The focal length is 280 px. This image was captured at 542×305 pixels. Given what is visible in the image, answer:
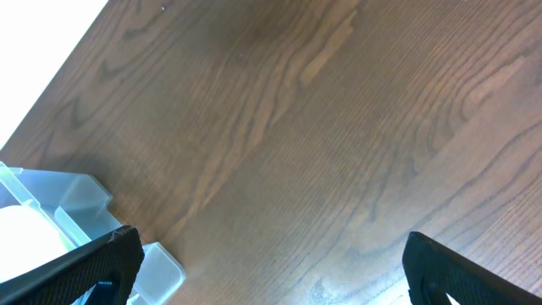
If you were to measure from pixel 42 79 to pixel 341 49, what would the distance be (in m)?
0.486

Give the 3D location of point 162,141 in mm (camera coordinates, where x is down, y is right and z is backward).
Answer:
(-16, -161, -416)

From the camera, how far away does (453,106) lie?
1.080 ft

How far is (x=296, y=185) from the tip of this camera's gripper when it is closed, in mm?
276

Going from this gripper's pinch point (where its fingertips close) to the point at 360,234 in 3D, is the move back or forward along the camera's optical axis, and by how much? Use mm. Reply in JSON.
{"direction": "forward", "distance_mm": 252}

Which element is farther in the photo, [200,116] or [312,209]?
[200,116]

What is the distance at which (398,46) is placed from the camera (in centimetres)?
34.5

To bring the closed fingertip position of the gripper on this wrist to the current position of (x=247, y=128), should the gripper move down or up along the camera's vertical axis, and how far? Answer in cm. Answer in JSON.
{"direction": "up", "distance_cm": 6.7}

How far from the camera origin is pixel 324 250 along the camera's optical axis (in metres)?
0.356

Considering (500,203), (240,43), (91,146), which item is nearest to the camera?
(500,203)

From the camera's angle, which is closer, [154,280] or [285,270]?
[285,270]

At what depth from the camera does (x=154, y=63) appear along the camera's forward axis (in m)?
0.424

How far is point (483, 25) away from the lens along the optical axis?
0.325 meters

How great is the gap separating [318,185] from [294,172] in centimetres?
3.6

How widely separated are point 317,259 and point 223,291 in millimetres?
140

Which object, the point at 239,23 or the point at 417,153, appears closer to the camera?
the point at 417,153

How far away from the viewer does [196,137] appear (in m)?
0.403

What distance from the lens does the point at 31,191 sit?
1.027 feet

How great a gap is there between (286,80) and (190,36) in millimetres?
165

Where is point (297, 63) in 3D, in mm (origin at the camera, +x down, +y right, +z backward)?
(-120, 40, -374)

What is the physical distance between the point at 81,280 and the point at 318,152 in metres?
0.316

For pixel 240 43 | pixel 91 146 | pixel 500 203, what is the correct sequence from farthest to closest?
pixel 91 146
pixel 240 43
pixel 500 203

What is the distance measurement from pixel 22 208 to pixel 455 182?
1.729ft

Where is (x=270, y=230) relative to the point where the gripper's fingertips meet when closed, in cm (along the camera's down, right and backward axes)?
(7.2, 0.3, -27.8)

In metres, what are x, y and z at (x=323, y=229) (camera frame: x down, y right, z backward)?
(0.101, 0.072, -0.357)

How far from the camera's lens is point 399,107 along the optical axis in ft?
1.125

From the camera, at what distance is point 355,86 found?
0.356 meters
